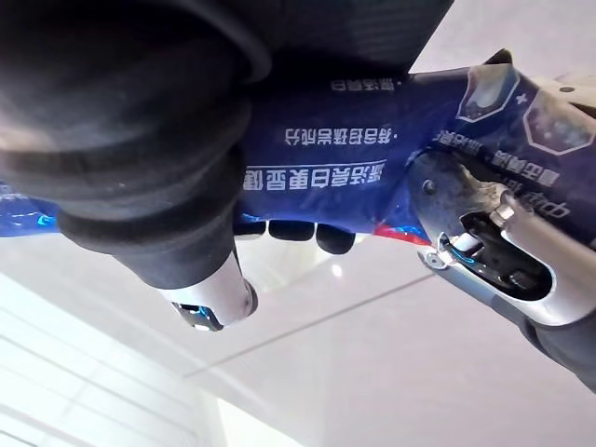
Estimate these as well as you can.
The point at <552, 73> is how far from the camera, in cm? ~43.6 cm
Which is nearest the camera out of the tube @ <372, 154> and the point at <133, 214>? the point at <133, 214>
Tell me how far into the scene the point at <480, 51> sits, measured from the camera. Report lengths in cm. ~44.4 cm
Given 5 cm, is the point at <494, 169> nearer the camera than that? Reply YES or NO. NO
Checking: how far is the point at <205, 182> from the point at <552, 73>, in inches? ~24.6 in
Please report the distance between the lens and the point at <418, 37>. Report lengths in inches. ~3.3 in
